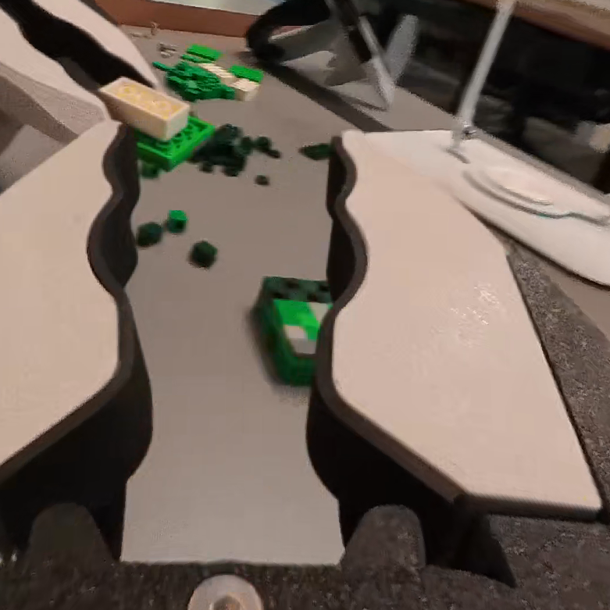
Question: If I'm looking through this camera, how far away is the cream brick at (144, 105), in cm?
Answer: ~22 centimeters.

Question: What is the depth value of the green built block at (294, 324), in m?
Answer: ~0.26 meters.

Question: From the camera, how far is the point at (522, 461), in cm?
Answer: ~7 centimeters.

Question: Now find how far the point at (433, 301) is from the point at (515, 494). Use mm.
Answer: ~27 millimeters.

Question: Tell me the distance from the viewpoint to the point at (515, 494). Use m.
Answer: ~0.07 meters.

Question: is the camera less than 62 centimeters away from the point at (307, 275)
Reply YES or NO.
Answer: YES.

